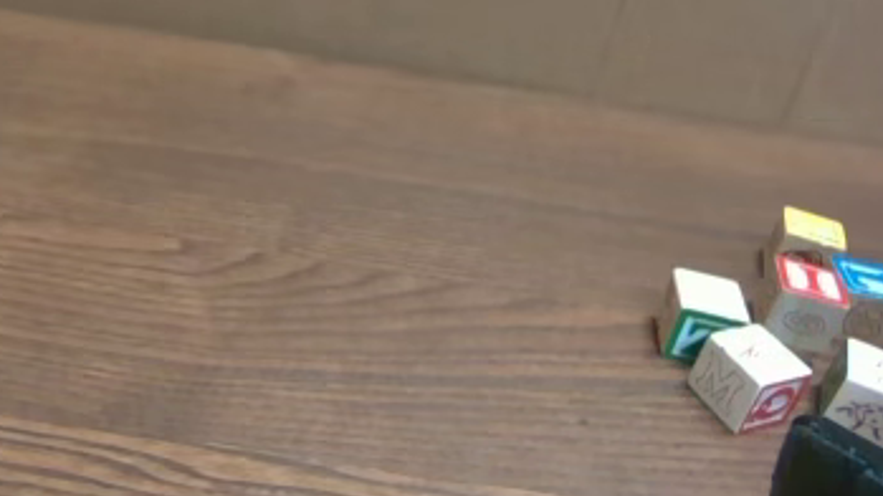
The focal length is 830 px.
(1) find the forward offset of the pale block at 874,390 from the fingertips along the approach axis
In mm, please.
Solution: 186 mm.
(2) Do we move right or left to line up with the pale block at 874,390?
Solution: Right.
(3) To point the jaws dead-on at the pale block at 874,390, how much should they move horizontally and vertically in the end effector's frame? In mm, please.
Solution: 221 mm to the right; 153 mm down.
